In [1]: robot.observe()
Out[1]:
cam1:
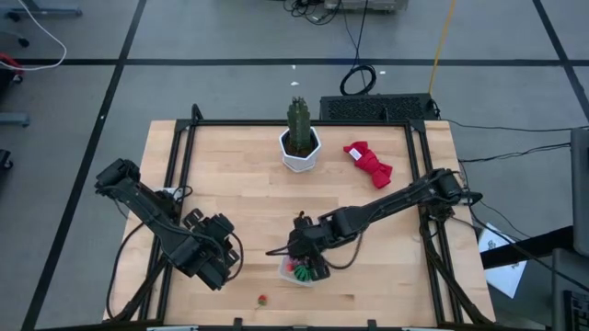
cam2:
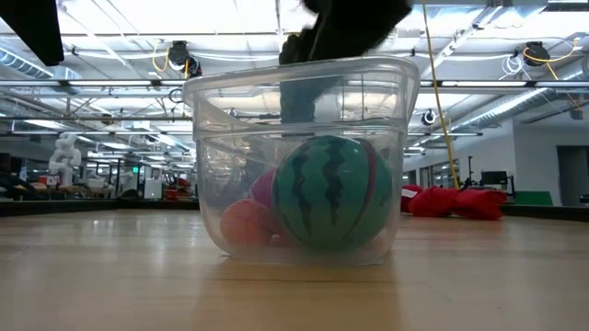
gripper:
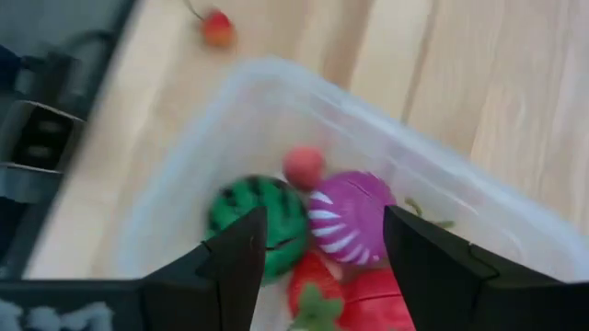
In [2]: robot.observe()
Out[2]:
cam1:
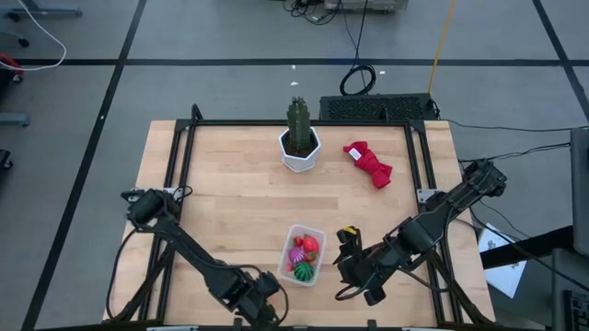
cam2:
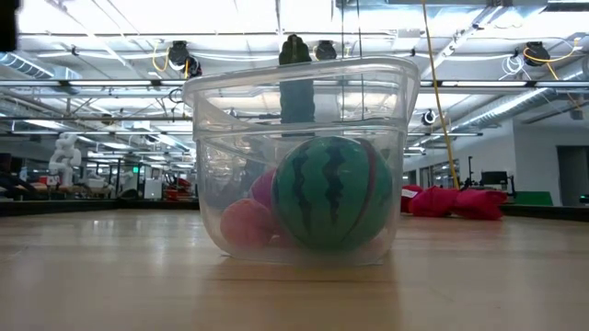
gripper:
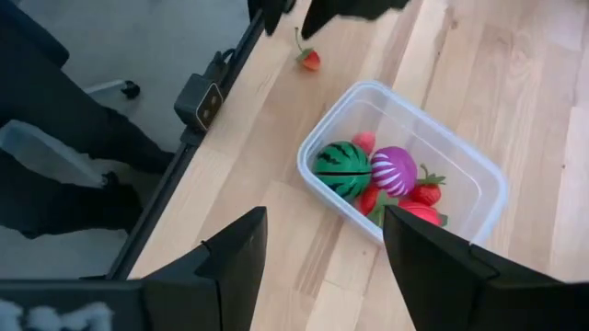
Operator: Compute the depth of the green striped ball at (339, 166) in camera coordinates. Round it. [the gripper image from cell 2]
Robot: 28 cm
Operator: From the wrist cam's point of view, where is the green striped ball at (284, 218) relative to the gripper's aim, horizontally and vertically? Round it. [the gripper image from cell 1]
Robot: 2 cm left, then 2 cm down
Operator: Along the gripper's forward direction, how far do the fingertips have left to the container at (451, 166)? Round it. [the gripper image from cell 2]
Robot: 18 cm
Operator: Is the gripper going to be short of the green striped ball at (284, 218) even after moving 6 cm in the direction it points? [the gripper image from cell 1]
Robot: no
